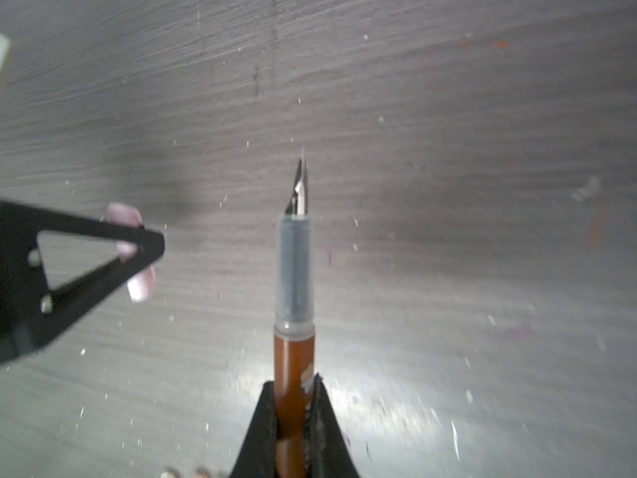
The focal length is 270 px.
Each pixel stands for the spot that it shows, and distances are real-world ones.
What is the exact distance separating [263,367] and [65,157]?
0.266 metres

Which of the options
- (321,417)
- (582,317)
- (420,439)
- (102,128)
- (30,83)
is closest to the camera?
(321,417)

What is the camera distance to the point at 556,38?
140 mm

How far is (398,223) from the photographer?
160 mm

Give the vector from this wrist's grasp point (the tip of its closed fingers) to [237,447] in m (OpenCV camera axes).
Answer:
(-0.051, 0.094, 0.100)

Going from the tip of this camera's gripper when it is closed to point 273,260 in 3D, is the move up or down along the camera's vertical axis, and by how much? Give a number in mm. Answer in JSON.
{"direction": "up", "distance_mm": 37}

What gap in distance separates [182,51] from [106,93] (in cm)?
8.7

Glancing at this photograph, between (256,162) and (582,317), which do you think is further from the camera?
(256,162)

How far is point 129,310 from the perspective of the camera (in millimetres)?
219

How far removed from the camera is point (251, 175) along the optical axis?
0.184 metres

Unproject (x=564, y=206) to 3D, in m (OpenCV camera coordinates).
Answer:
(0.117, -0.015, 0.141)

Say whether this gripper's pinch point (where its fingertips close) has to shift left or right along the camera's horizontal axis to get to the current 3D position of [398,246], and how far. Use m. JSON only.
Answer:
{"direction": "right", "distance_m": 0.055}

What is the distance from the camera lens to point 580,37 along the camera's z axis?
13.8cm

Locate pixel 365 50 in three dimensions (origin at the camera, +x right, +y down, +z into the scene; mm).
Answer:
(27, -105, 162)

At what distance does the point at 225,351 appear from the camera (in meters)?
0.194

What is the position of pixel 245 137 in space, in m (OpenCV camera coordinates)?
(-0.052, -0.067, 0.184)

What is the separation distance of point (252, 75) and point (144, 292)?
15.4 cm

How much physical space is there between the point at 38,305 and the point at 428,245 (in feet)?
0.645

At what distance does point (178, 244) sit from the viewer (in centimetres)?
20.2

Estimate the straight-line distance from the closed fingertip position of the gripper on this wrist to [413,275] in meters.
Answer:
0.097

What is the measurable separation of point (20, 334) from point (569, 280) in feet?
0.835

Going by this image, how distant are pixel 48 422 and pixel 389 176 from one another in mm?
406

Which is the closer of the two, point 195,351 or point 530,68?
point 530,68

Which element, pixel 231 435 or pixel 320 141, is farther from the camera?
pixel 231 435

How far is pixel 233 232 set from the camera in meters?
0.189

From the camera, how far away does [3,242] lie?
3.89 inches

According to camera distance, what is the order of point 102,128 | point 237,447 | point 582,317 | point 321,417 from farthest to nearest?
point 102,128, point 237,447, point 582,317, point 321,417
